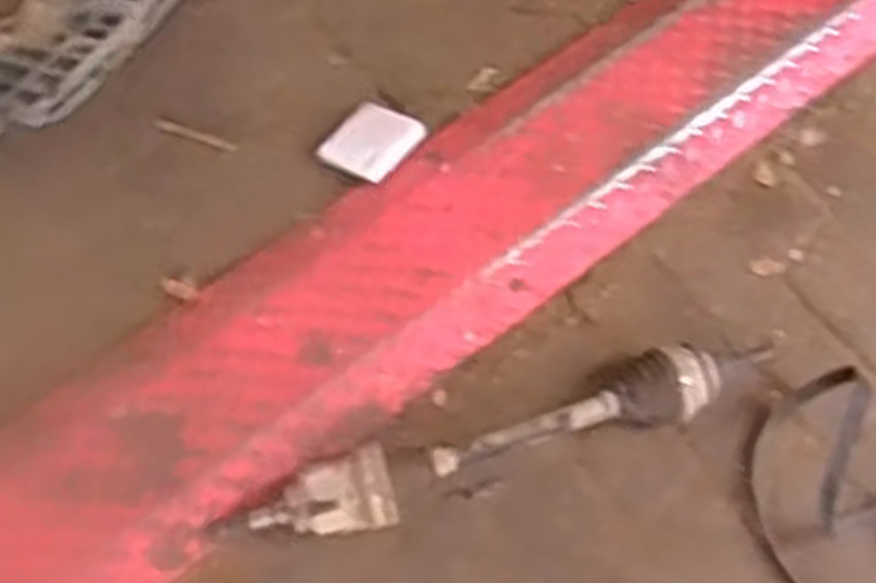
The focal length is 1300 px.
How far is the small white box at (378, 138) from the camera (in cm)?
161.3
